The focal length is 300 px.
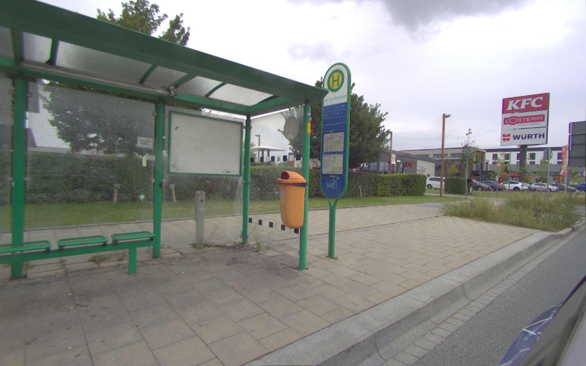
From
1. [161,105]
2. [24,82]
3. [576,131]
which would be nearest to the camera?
[24,82]

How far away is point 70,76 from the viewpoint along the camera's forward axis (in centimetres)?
349

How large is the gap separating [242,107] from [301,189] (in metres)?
1.93

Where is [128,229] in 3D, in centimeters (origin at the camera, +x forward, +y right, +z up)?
(596, -317, -95)

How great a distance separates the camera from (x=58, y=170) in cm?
866

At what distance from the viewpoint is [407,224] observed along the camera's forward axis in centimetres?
804

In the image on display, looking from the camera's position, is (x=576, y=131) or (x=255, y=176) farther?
(x=576, y=131)

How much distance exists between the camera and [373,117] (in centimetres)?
1621

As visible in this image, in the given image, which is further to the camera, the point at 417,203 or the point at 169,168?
the point at 417,203

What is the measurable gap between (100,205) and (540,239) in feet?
36.2

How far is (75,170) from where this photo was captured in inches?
351

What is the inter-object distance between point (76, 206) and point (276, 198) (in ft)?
25.0

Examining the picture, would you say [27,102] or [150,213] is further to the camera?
[150,213]

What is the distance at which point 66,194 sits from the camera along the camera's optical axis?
350 inches

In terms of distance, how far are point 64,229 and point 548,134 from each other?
8256 cm

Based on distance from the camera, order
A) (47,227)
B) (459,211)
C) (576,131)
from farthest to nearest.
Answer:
(576,131) > (459,211) > (47,227)

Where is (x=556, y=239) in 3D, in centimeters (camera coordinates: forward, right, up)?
(771, 682, -148)

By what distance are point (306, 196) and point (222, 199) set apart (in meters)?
8.33

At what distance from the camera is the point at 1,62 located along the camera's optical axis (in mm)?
3172

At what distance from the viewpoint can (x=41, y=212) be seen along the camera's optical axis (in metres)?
7.07

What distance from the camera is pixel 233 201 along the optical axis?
38.5 feet

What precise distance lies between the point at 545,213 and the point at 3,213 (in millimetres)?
15595

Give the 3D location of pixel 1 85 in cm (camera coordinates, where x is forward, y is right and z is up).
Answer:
(327, -311, 98)
